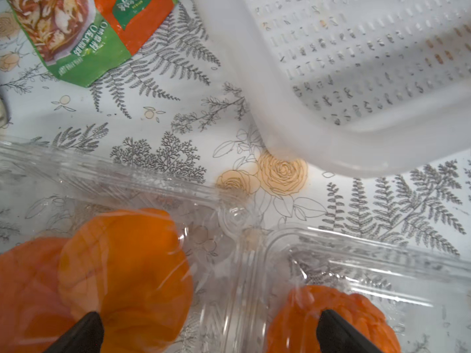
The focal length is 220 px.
Question: how far to the white basket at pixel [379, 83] from the fingertips
Give it in cm. Roughly is fine. Just the number.
Answer: 21

Question: State the lateral offset of the container at pixel [449, 303] with respect to the gripper tips. Give it in cm. Roughly is fine.
Answer: right by 17

Question: Distance the end effector must still advance to come level with the container at pixel [449, 303] (cm)? Roughly is fine. Just the number.
Answer: 4

